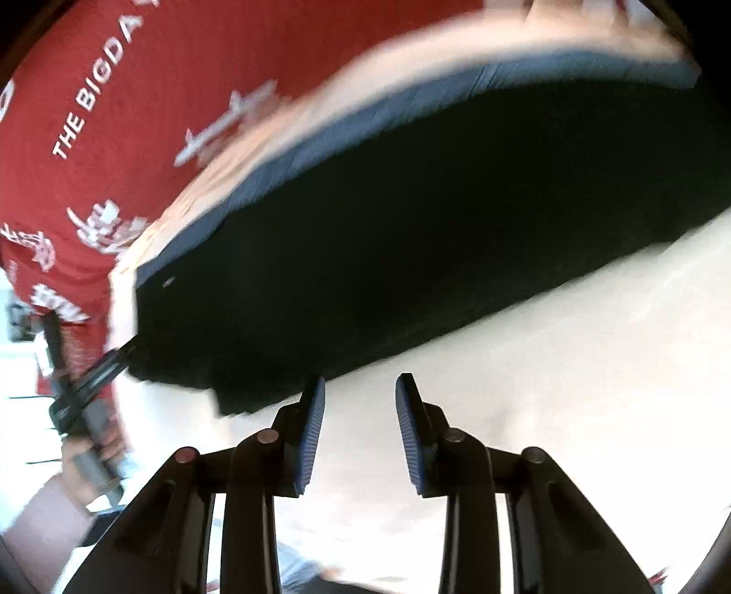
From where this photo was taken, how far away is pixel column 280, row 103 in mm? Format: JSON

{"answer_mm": 200}

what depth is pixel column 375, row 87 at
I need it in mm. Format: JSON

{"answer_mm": 176}

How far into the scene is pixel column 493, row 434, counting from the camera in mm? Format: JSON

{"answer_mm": 121}

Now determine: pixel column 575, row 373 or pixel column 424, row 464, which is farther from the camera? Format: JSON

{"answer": "pixel column 575, row 373"}

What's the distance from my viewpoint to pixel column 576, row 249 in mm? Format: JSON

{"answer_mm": 104}

